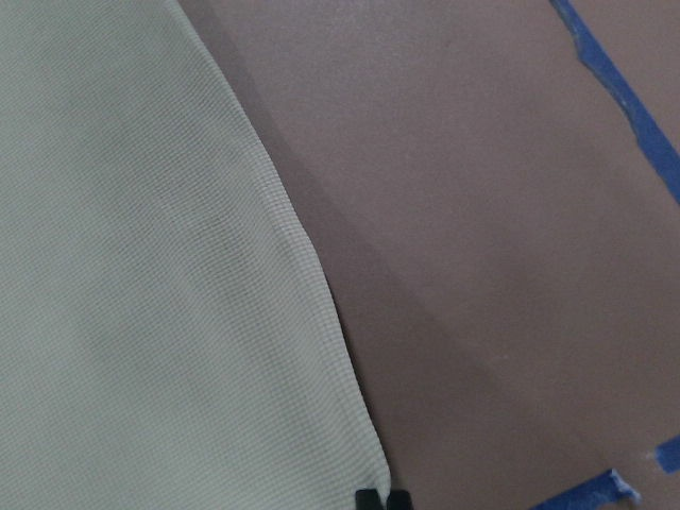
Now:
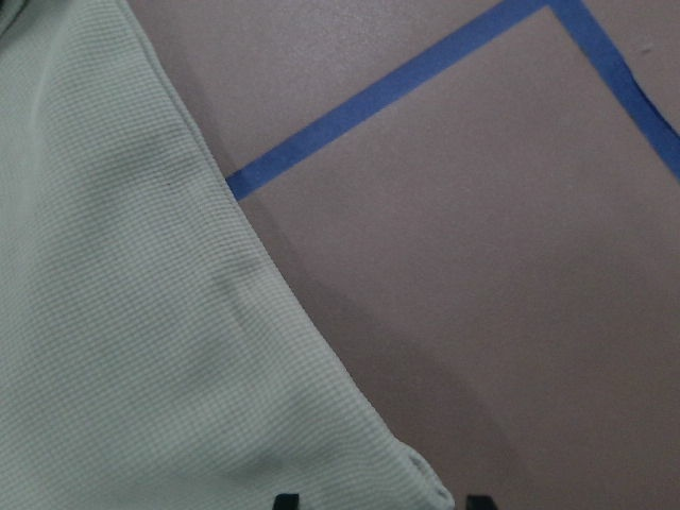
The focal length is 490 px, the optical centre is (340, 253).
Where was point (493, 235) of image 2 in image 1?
out of view
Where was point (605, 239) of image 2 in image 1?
out of view
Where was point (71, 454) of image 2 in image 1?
out of view
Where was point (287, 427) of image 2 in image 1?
out of view
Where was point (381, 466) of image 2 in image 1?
out of view
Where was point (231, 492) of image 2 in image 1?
out of view
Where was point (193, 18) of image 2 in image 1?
out of view
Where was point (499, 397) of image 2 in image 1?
out of view
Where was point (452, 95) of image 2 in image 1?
out of view
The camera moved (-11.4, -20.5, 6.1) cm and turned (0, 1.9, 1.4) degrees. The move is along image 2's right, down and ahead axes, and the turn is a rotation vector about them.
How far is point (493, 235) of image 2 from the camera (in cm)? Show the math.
Match in image 1: out of view, so can't triangulate
Estimated depth ~ 17.1 cm
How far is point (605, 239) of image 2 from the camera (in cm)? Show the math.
Match in image 1: out of view, so can't triangulate
Estimated depth ~ 16.6 cm
